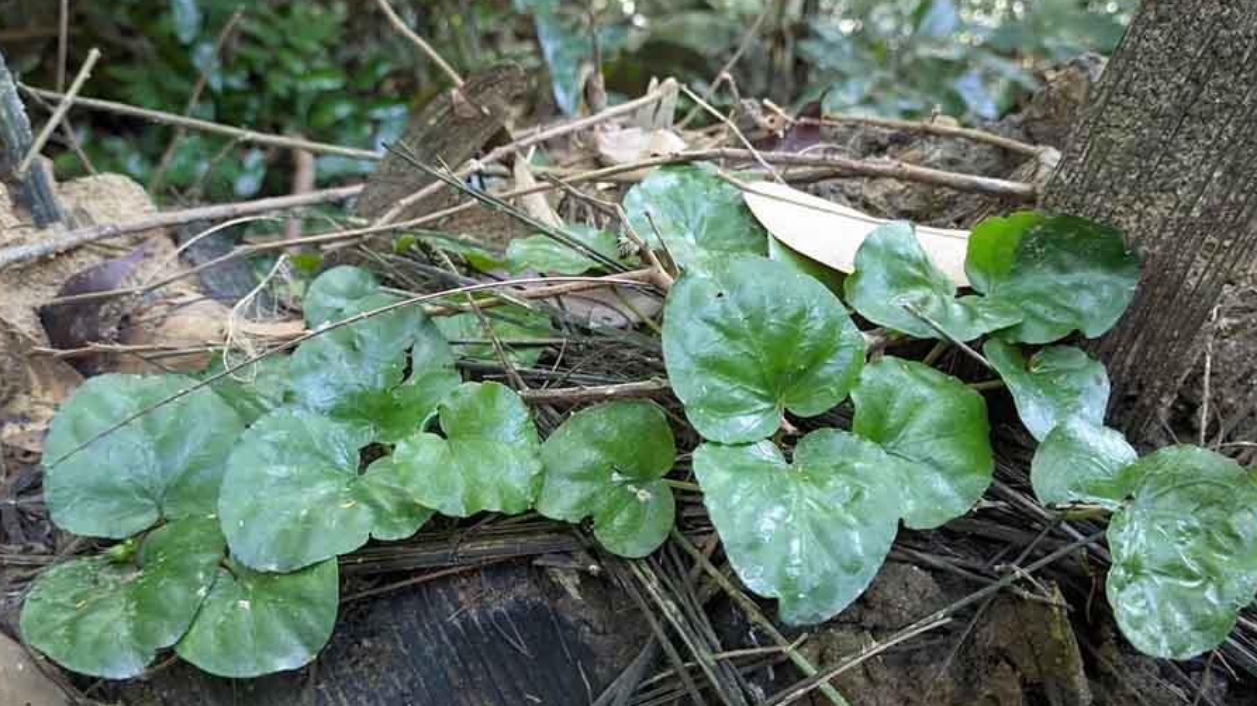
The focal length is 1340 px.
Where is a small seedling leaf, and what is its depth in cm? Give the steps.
Location: (803, 518)
Edges: (691, 466), (887, 552)
Size in pixels = √((887 − 691)² + (552 − 466)²) = 214 px
Actual size ≈ 5.8 cm
Depth = focal length × actual size ÷ size in pixels = 1340 × 5.8 ÷ 214 = 36.3 cm
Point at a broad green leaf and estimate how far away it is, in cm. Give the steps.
Location: (1184, 550)
Edges: (1166, 657), (1201, 449)
Size in pixels = √((1201 − 1166)² + (657 − 449)²) = 211 px
Actual size ≈ 5.9 cm
Depth = focal length × actual size ÷ size in pixels = 1340 × 5.9 ÷ 211 = 37.5 cm
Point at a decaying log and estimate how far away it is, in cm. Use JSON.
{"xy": [1205, 113], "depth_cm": 39.9}
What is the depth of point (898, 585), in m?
0.402
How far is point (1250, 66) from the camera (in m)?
0.392
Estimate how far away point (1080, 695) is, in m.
0.401
